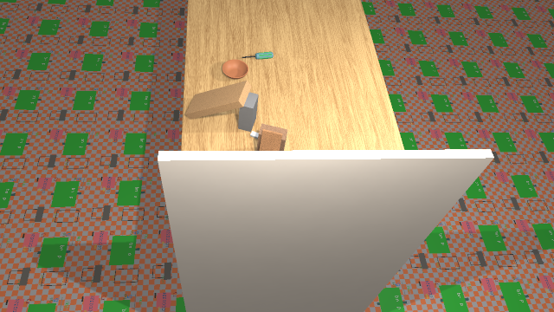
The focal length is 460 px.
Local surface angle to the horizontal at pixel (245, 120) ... 90°
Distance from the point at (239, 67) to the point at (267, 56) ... 96 mm
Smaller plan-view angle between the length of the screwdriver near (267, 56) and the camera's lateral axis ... 13°
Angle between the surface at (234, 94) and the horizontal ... 36°
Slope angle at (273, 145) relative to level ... 73°
